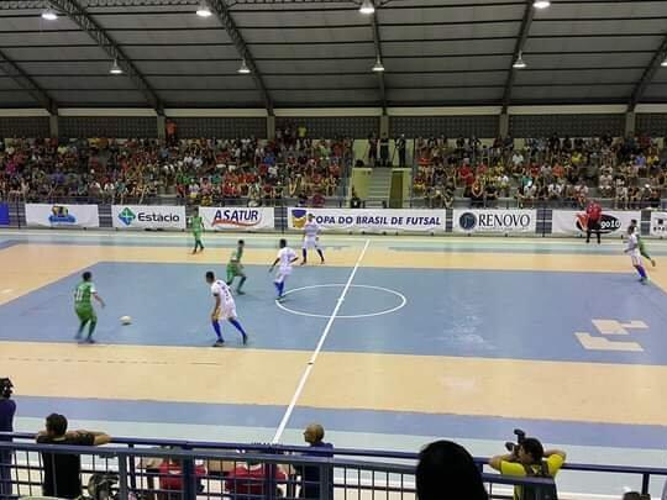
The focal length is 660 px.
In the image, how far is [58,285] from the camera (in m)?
19.2

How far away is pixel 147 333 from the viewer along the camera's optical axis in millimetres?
14588

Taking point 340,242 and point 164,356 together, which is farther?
point 340,242

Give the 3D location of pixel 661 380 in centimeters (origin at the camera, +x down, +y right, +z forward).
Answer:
(228, 571, 1162)

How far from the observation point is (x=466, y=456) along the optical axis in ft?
8.01

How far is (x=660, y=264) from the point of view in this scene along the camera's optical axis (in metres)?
22.0

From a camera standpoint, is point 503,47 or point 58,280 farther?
point 503,47

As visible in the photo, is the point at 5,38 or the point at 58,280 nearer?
the point at 58,280

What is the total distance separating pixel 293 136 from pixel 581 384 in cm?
2899

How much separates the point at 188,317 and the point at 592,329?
9235 millimetres

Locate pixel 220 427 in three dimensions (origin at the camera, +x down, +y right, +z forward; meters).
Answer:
(2.65, -1.69, 9.88)

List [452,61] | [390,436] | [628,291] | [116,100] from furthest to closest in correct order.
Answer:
[116,100] > [452,61] > [628,291] > [390,436]

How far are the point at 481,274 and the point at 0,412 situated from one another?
616 inches

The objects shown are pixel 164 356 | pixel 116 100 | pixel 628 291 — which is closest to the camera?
pixel 164 356

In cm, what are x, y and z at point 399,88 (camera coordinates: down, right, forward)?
(-854, 348, 3505)

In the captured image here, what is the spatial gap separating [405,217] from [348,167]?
8812 millimetres

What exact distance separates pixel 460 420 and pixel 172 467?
5360 millimetres

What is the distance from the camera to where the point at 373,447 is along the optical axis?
30.2 feet

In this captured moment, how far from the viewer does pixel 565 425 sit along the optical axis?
9.91 meters

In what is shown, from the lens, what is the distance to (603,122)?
36352 millimetres

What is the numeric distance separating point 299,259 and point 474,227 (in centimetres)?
924

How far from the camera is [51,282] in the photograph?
1972 centimetres

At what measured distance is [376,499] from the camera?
298 inches
